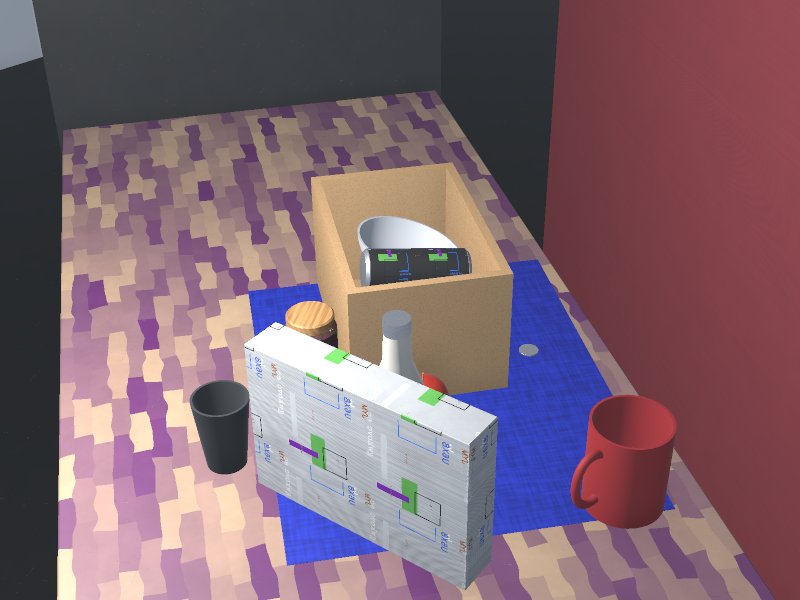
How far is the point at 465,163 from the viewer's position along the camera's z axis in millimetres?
1977

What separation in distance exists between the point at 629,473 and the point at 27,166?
119.46 inches

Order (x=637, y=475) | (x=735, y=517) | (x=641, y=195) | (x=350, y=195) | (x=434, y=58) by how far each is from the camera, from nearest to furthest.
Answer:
(x=637, y=475), (x=350, y=195), (x=735, y=517), (x=641, y=195), (x=434, y=58)

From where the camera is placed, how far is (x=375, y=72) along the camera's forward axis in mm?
2191

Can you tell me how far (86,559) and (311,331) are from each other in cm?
36.9

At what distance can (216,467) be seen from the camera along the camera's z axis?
1318mm

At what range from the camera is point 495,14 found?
494.1 cm

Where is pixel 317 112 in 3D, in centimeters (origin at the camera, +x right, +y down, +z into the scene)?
(-15.6, -35.3, 216.0)

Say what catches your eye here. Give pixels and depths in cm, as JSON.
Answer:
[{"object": "mug", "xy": [623, 471], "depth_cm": 120.1}, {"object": "box", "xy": [374, 452], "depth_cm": 115.5}]

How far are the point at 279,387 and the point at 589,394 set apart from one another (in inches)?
17.19

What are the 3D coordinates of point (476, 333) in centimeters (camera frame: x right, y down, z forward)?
(9.3, 4.1, 139.7)

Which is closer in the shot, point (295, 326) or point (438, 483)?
point (438, 483)

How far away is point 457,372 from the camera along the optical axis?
1.424 metres

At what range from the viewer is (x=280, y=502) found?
1284 millimetres

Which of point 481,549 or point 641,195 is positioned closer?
point 481,549

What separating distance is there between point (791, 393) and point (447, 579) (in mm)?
645

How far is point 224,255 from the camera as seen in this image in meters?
1.730

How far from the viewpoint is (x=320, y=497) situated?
1.250 m
